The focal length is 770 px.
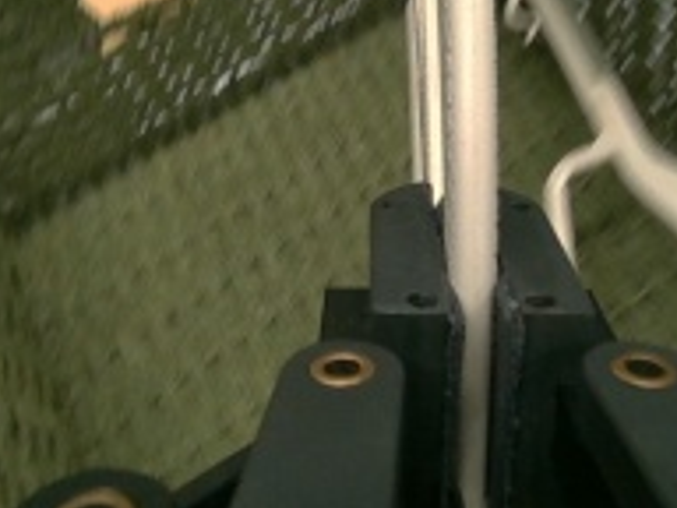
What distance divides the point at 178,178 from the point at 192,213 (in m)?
0.02

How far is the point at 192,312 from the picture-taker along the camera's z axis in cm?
30.9

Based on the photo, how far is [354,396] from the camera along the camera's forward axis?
0.07 meters

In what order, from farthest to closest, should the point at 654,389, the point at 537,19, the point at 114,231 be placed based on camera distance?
1. the point at 114,231
2. the point at 537,19
3. the point at 654,389

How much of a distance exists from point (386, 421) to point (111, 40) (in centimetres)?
27.4

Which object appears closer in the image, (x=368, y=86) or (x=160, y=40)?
(x=160, y=40)

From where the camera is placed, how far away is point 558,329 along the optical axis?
0.08 m

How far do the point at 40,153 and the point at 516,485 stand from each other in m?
0.29

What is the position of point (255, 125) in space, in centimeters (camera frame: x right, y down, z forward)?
(-3.7, -5.8, 34.3)

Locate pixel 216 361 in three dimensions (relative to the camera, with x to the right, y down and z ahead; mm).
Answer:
(-46, 41, 297)

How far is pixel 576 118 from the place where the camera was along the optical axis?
30.5 centimetres

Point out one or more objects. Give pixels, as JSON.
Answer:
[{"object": "white hanger", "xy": [467, 118]}]

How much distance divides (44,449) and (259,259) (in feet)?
0.34

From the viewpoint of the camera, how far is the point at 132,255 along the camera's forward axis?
32.8 cm

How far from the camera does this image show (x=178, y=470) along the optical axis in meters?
0.28

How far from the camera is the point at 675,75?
0.26 metres

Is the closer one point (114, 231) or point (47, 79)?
point (47, 79)

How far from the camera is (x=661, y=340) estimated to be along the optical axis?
261 mm
